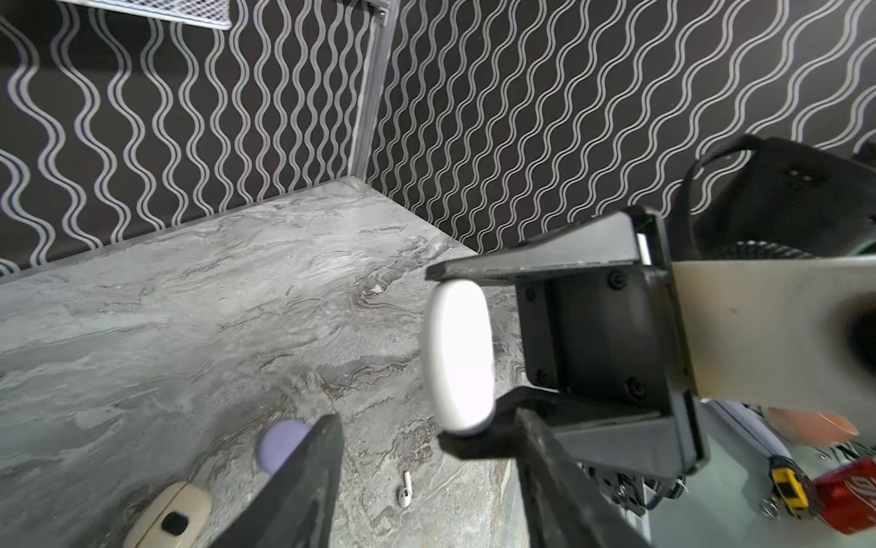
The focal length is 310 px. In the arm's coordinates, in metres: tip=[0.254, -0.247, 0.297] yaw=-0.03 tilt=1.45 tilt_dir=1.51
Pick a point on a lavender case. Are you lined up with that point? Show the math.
Lavender case: at (283, 443)
Where the gripper would land if lowered vertically: below the picture
Gap right in the picture ≈ -0.074 m
Gap up in the picture ≈ 0.115 m
Picture right, in the arm's axes = (cos(yaw), sin(yaw)) = (cos(-0.03), sin(-0.03)) = (1.000, -0.030)
Picture up, in the arm's axes = (-sin(yaw), cos(yaw)) = (0.030, 1.000)
Move = gap right × picture right + gap up × picture up = -0.074 × (1.000, -0.030) + 0.115 × (0.030, 1.000) = (-0.071, 0.117) m
New position = tip + move = (0.254, -0.247) + (-0.071, 0.117) = (0.183, -0.130) m
Distance to move = √((-0.071)² + 0.117²) = 0.137 m
Lined up (within 0.02 m)? 0.137 ≥ 0.02, so no
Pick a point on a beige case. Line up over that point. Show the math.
Beige case: at (168, 515)
Where the gripper would land if lowered vertically: below the picture
Gap right in the picture ≈ -0.141 m
Gap up in the picture ≈ 0.050 m
Picture right, in the arm's axes = (cos(yaw), sin(yaw)) = (cos(-0.03), sin(-0.03)) = (1.000, -0.030)
Picture up, in the arm's axes = (-sin(yaw), cos(yaw)) = (0.030, 1.000)
Move = gap right × picture right + gap up × picture up = -0.141 × (1.000, -0.030) + 0.050 × (0.030, 1.000) = (-0.139, 0.054) m
New position = tip + move = (0.254, -0.247) + (-0.139, 0.054) = (0.115, -0.193) m
Distance to move = √((-0.139)² + 0.054²) = 0.149 m
Lined up before moving (within 0.02 m)? 0.149 ≥ 0.02, so no
